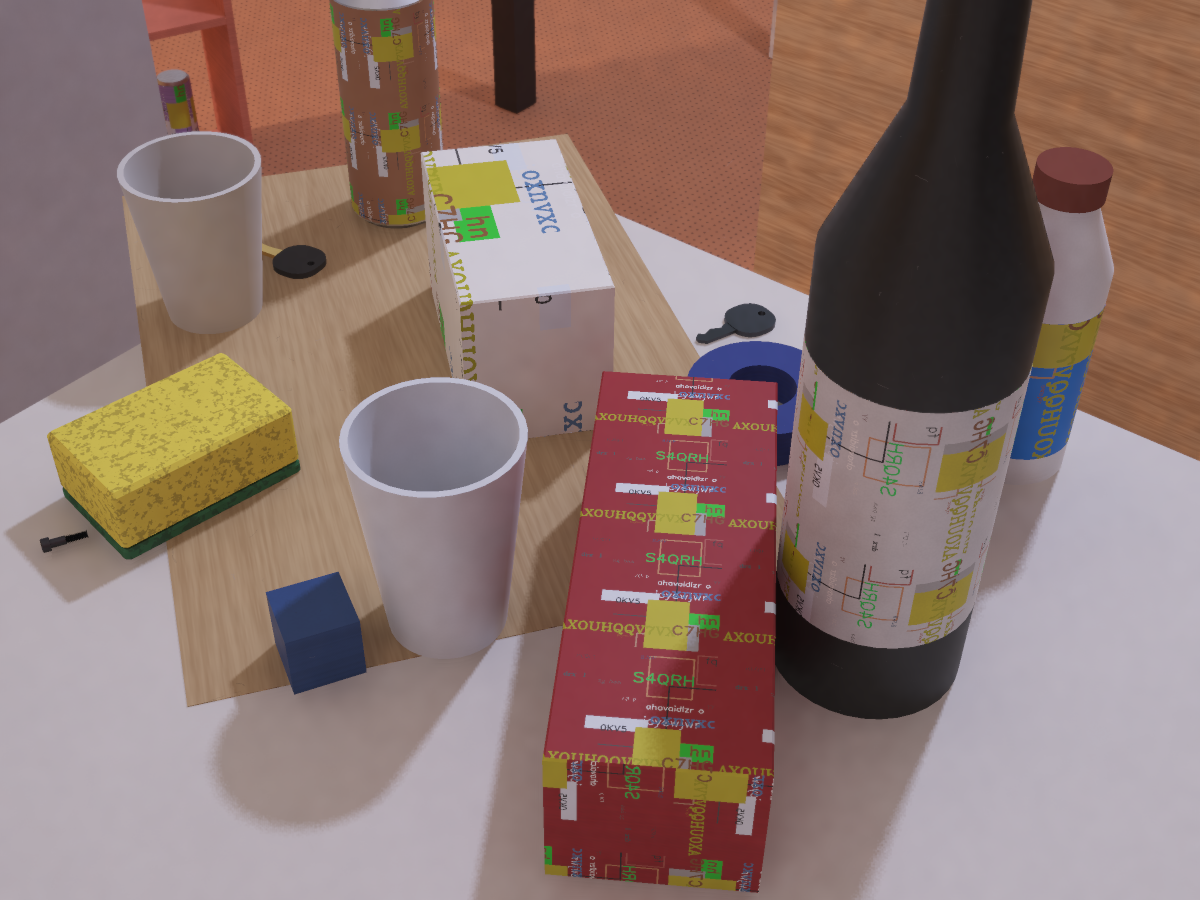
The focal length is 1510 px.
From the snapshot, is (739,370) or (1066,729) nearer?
(1066,729)

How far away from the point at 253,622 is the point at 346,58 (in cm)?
31.8

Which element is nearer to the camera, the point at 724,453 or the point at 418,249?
the point at 724,453

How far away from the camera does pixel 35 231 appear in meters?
1.07

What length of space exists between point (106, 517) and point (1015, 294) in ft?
1.25

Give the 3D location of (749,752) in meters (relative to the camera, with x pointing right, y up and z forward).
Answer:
(0.048, -0.097, 0.485)

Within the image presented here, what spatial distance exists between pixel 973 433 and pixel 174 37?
8.537 ft

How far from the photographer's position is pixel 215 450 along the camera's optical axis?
2.104 ft

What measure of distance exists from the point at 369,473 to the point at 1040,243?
261mm

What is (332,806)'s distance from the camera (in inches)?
21.47

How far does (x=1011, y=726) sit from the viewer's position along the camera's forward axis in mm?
577

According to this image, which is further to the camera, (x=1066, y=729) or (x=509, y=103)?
(x=509, y=103)

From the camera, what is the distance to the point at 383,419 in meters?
0.58

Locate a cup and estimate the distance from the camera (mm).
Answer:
(203, 231), 717 mm

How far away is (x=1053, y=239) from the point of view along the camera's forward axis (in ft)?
2.00

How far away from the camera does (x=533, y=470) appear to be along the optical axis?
0.69 metres

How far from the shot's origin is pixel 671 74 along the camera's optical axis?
271.2cm

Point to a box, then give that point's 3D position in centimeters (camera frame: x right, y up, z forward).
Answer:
(519, 280), at (-3.5, 7.4, 66.1)

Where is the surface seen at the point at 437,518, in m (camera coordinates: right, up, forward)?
(-0.058, -0.024, 0.538)
